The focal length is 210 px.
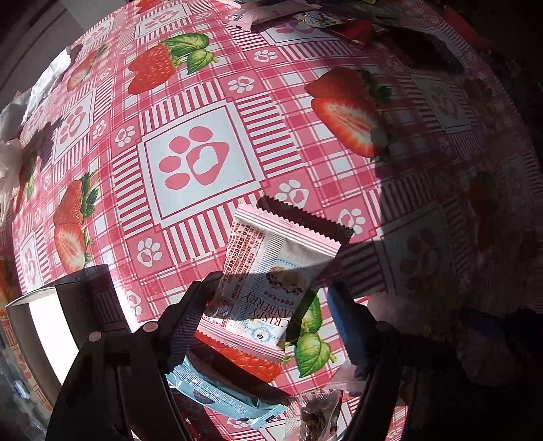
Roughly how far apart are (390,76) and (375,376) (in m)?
0.223

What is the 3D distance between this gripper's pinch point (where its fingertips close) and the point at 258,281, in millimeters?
22

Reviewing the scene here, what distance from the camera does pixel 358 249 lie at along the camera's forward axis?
4.95 inches

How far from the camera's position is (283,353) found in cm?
12.1

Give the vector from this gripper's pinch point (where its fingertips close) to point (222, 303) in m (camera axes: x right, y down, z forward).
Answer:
(-0.026, 0.008, -0.014)

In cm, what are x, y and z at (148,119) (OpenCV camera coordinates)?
(-9.2, -8.6, 12.6)

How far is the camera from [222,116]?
0.126 meters

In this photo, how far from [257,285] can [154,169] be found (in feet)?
0.338

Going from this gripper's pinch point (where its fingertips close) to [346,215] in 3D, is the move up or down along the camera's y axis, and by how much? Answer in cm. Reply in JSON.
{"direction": "up", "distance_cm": 4.5}

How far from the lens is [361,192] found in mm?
126

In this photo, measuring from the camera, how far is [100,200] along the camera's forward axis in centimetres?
12.4

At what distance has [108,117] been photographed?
0.414 ft

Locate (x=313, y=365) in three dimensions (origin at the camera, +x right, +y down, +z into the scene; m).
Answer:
(0.032, 0.094, 0.123)

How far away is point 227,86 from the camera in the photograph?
0.127m

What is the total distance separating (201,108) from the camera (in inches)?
4.98

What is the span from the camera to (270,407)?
0.109 metres

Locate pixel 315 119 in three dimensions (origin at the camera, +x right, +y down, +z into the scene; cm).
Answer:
(3.3, -7.6, 12.7)

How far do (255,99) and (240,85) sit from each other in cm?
1.9

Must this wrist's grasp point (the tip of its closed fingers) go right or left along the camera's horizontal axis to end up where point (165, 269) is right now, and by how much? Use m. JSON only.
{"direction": "left", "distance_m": 0.065}

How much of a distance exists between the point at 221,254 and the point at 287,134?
0.088m

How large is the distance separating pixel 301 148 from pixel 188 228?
3.46 inches

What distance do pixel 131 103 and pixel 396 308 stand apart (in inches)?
10.53
